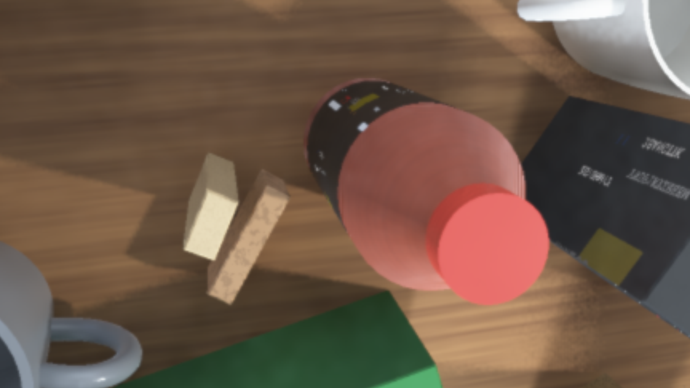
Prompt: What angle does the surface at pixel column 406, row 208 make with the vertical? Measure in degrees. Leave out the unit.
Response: 25

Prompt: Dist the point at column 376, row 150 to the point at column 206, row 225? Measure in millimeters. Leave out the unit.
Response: 79

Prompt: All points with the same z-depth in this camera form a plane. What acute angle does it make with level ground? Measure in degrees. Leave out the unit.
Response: 15

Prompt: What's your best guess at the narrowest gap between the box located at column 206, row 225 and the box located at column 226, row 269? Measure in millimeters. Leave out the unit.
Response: 10

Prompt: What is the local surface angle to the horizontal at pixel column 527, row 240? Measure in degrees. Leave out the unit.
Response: 0

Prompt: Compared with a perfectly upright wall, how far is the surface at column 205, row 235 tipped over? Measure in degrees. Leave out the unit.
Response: 90

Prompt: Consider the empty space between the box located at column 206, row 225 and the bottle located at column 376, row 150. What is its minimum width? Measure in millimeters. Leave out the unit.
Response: 32

